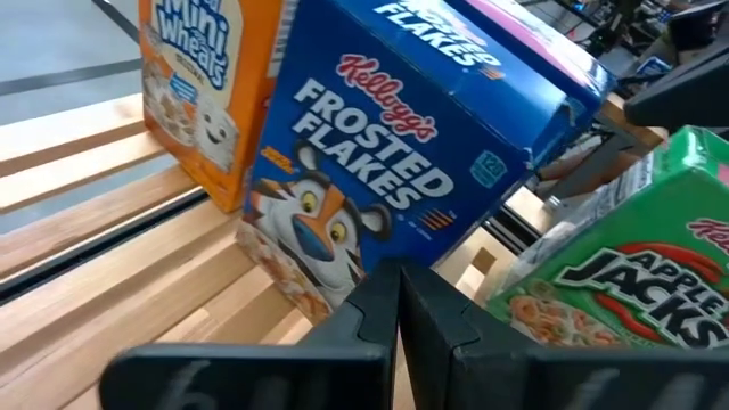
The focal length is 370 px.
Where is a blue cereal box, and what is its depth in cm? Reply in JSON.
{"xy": [416, 121], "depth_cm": 8.8}
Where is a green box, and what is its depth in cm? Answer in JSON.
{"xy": [619, 284], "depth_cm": 15.7}
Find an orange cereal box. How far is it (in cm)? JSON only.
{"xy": [211, 40], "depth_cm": 13.1}
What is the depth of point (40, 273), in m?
0.14
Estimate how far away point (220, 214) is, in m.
0.18
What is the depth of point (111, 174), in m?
0.17
